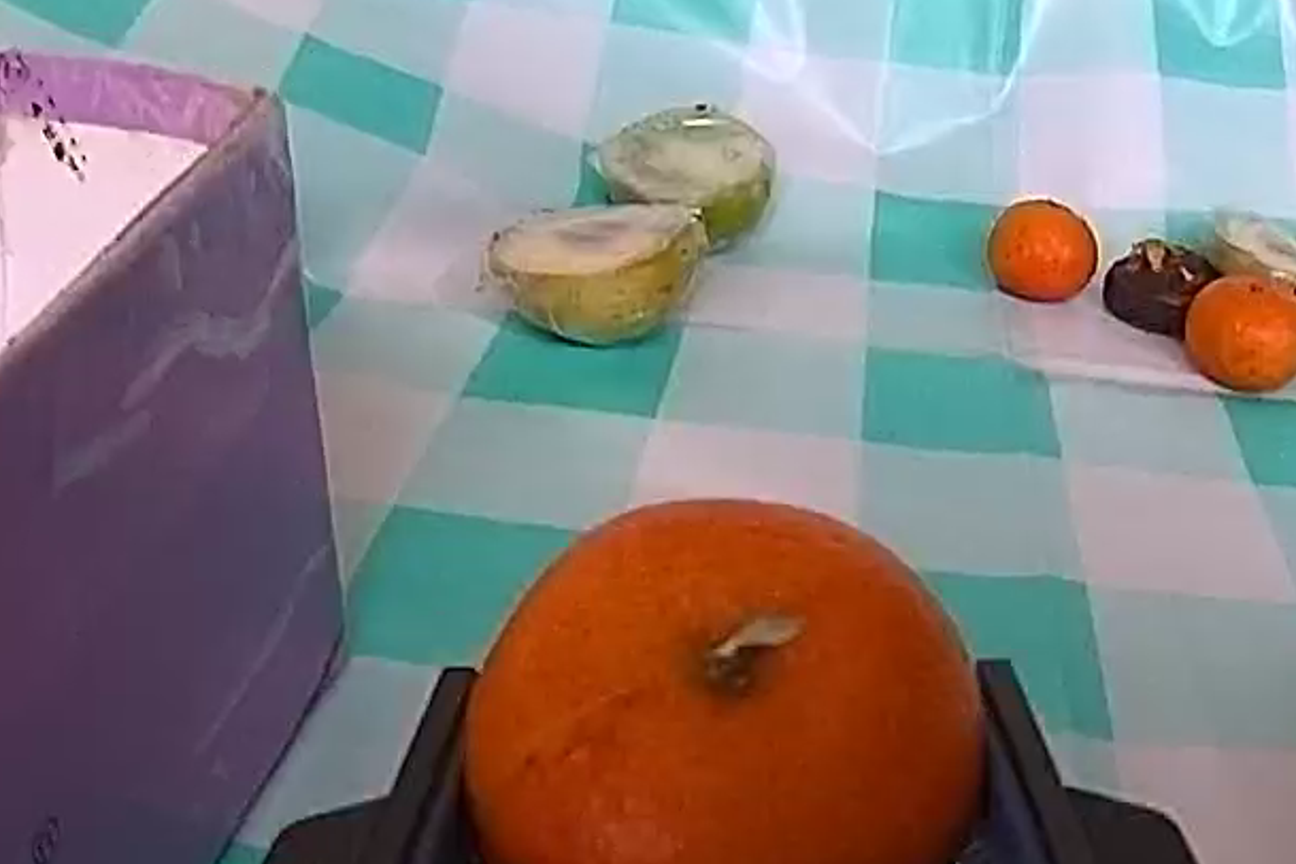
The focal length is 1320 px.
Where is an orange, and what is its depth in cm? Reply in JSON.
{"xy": [720, 724], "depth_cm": 9.3}
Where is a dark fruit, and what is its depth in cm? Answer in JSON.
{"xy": [1145, 292], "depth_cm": 43.6}
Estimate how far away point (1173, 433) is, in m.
0.38
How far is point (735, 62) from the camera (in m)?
0.52
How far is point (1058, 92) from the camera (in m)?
0.51
